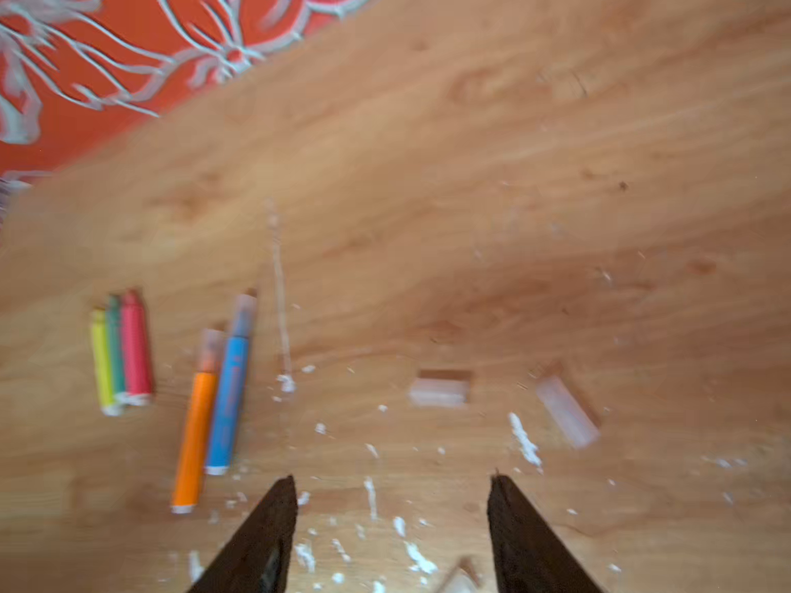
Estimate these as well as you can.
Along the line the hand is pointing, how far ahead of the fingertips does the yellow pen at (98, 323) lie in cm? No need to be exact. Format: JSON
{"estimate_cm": 25}
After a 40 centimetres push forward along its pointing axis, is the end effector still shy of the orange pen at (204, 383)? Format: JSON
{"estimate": false}
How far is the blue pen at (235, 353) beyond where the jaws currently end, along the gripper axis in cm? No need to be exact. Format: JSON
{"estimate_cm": 17}
